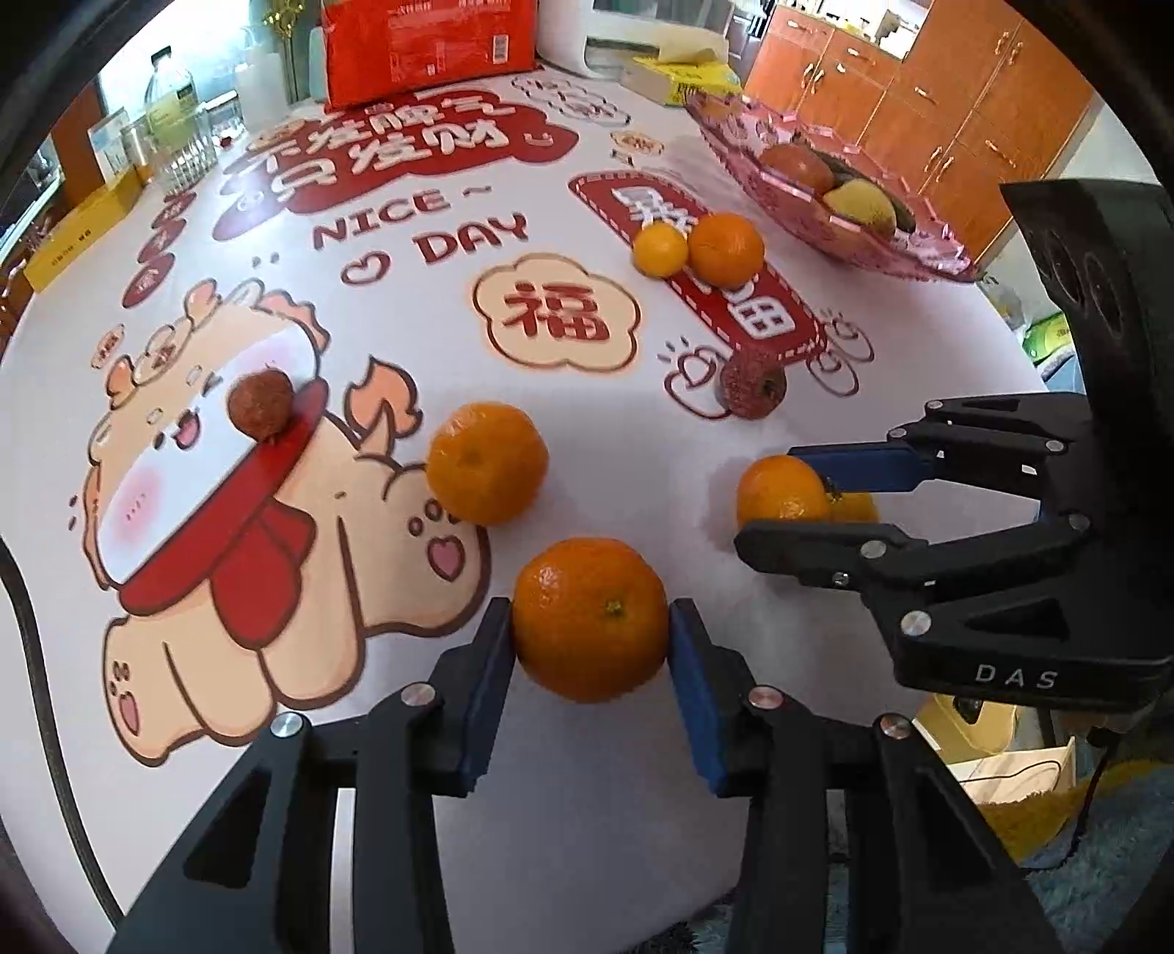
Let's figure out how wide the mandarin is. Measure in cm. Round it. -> 4
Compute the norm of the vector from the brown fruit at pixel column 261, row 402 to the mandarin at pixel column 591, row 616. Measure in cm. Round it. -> 15
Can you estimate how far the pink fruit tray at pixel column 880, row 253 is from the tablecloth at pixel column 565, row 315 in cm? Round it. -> 20
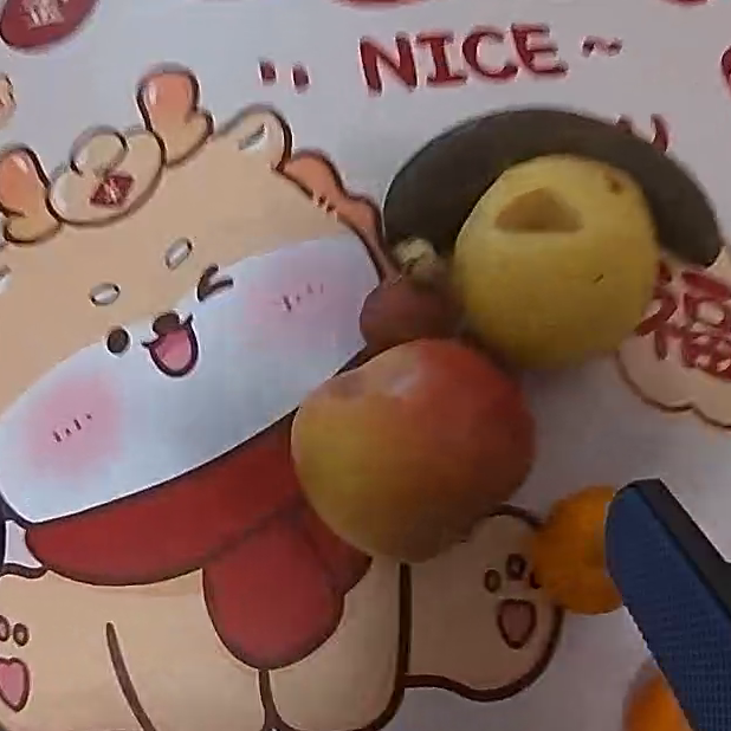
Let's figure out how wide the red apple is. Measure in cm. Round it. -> 7
